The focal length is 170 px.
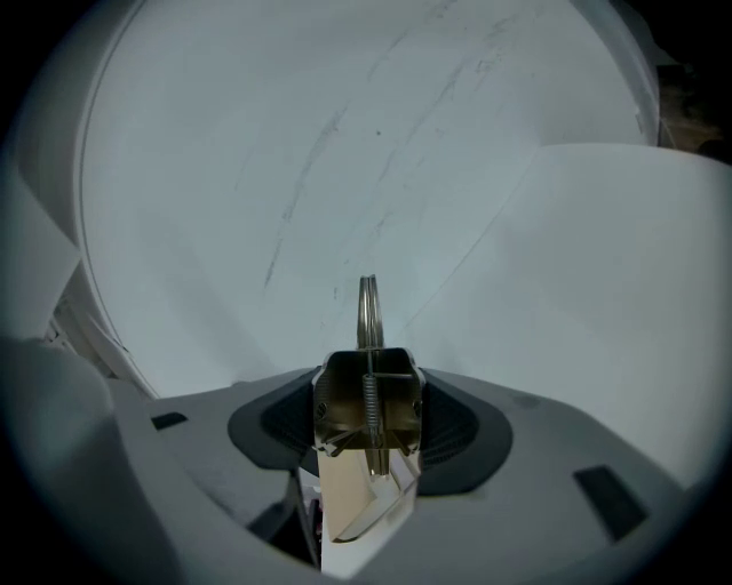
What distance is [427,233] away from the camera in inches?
10.34

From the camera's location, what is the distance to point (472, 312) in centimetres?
34.2

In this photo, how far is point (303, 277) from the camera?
303 mm

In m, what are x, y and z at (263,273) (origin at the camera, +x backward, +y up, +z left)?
(-0.298, 0.026, 0.196)

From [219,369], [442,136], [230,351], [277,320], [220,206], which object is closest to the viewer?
[442,136]

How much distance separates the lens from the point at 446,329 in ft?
1.201

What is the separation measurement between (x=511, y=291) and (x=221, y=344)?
2.512 ft

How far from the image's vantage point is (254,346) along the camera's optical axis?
40.2cm

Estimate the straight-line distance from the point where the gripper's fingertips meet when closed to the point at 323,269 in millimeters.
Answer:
218

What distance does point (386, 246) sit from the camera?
0.275 m

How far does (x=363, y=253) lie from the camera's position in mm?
280

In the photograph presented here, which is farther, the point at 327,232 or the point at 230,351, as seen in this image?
the point at 230,351

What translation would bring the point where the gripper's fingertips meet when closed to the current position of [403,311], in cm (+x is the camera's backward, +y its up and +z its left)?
(-23.5, 0.4, -7.9)

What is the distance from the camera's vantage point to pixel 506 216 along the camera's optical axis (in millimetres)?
240

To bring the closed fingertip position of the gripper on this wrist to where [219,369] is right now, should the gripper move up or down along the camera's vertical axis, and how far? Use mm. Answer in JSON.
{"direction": "down", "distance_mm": 243}

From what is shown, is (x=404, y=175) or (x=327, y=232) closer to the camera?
(x=404, y=175)

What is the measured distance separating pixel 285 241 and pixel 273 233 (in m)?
0.024

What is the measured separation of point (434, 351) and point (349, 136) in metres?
0.470

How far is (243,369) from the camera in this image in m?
0.461

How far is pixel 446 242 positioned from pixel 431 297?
110mm

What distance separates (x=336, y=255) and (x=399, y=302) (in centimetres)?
14.8

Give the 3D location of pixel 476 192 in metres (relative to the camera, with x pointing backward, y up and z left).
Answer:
(-0.226, 0.150, -0.172)

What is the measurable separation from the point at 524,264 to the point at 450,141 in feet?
0.913

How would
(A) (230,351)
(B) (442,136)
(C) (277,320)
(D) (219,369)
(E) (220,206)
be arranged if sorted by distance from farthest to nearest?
(D) (219,369) > (A) (230,351) > (C) (277,320) > (E) (220,206) > (B) (442,136)

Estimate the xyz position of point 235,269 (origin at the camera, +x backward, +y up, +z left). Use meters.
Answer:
(-0.292, 0.036, 0.261)

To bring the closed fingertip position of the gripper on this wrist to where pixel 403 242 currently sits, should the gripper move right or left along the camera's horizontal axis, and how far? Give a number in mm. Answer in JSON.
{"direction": "right", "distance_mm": 65}

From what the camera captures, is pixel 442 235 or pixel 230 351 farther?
pixel 230 351
